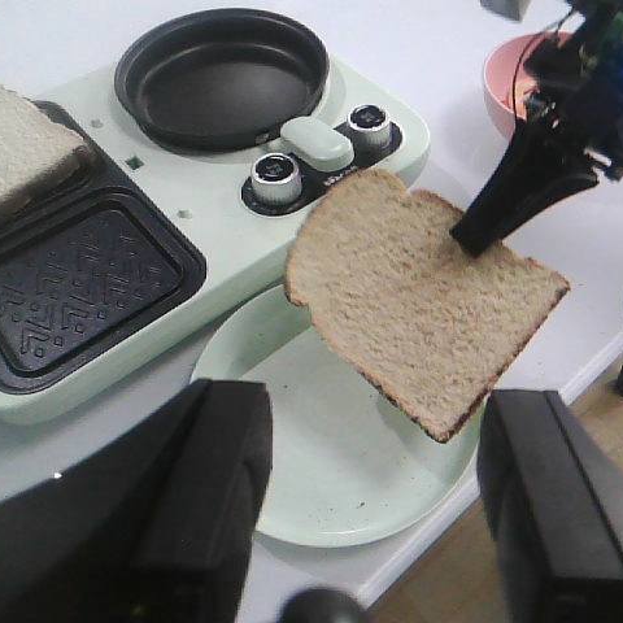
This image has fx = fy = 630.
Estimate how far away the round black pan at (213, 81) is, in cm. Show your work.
Actual size: about 16.2 cm
Edges: (114, 79), (325, 79)
Size in pixels = 325 - 114 = 211 px
Distance = focal length * actual size / size in pixels = 630 * 16.2 / 211 = 48.4 cm
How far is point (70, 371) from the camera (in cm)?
36.3
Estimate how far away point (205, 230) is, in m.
0.428
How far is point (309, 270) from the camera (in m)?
0.327
